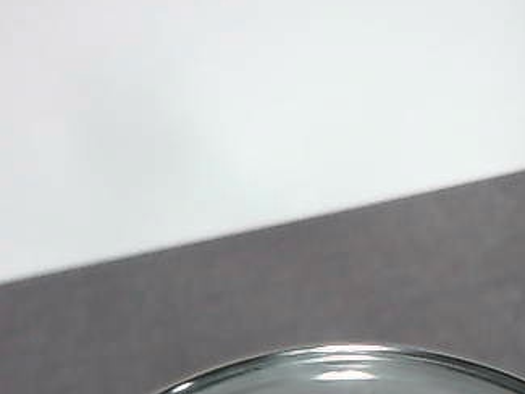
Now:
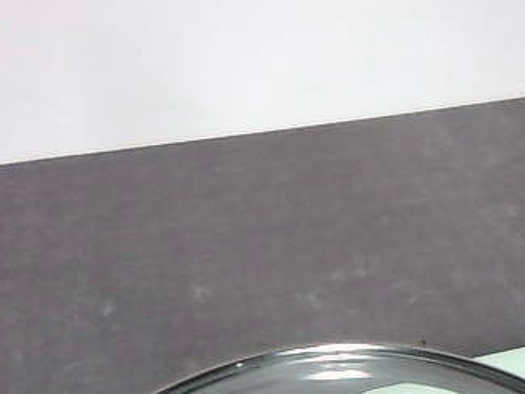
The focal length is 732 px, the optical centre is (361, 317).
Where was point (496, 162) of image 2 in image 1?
[495, 243]
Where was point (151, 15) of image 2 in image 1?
[143, 129]
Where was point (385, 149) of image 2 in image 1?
[383, 236]
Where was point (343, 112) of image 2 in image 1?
[339, 200]
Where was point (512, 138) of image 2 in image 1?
[509, 215]
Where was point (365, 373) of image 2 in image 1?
moved
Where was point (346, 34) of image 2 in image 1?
[337, 129]
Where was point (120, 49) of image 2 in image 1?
[114, 163]
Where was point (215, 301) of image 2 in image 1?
out of view
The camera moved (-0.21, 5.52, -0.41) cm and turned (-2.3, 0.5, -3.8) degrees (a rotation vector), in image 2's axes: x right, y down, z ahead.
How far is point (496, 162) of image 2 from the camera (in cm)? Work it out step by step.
In image 1: (495, 243)
Lens distortion: small
Without the rotation = (495, 243) rotated by (2.3, -0.5, 3.8) degrees = (495, 222)
Shift in y = 222 - 162 = 60 px
Pixels from centre = 222 - 317 = -95 px
Depth = (focal length * move down - pixels from centre * move ahead) / shift = (732 * 5.52 - (-95) * (-0.41)) / 60 = (4040.64 - 38.95) / 60 = 4001.69 / 60 = 66.7 cm
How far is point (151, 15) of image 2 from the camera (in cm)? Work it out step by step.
In image 1: (143, 129)
Lens distortion: small
Without the rotation = (143, 129) rotated by (2.3, -0.5, 3.8) degrees = (148, 82)
Shift in y = 82 - 15 = 67 px
Pixels from centre = 82 - 317 = -235 px
Depth = (focal length * move down - pixels from centre * move ahead) / shift = (732 * 5.52 - (-235) * (-0.41)) / 67 = (4040.64 - 96.35) / 67 = 3944.29 / 67 = 58.9 cm
